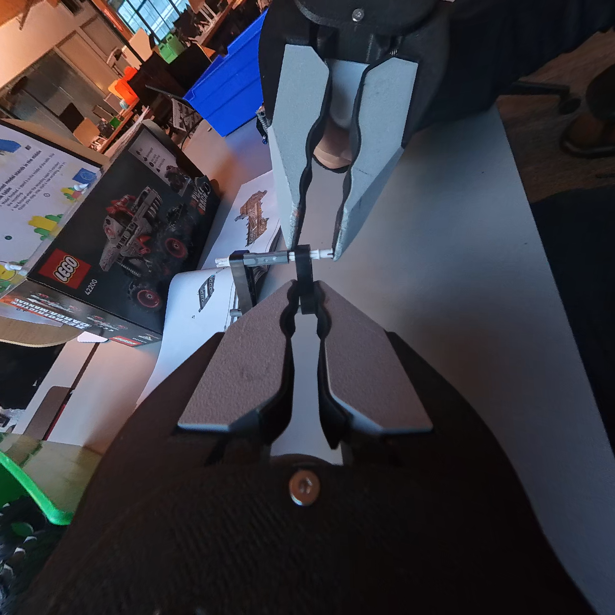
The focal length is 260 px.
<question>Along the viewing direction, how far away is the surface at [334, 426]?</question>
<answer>7.3 cm</answer>
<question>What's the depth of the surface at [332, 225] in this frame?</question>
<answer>26.2 cm</answer>
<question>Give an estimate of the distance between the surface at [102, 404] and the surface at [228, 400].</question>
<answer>37.6 cm</answer>
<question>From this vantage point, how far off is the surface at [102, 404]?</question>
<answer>33.7 cm</answer>
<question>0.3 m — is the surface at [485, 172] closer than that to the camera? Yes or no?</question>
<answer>yes</answer>
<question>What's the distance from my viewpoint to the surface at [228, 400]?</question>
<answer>7.0 cm</answer>
